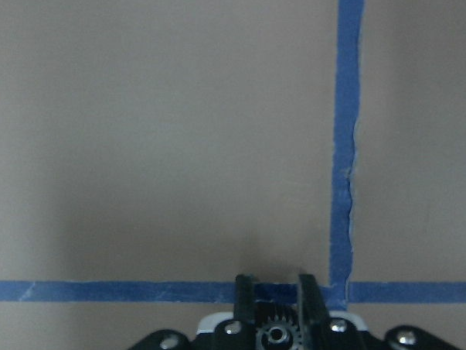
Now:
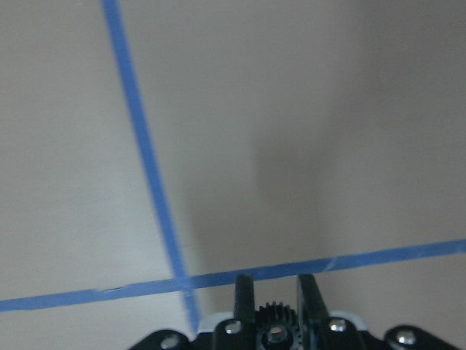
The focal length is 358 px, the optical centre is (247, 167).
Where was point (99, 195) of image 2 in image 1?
out of view
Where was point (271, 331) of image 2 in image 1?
moved
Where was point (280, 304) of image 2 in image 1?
moved
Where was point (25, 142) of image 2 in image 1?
out of view
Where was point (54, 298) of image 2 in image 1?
out of view
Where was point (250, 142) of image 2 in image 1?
out of view
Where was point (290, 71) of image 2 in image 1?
out of view
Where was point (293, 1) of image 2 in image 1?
out of view
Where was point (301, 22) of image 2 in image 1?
out of view
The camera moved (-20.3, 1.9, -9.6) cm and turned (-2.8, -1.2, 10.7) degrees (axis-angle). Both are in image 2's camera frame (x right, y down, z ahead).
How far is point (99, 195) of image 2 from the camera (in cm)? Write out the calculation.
In image 1: out of view, so can't triangulate
Depth by eye ≈ 26.5 cm
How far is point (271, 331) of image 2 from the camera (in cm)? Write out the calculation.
In image 1: it moved, so can't triangulate
Depth by eye ≈ 15.2 cm
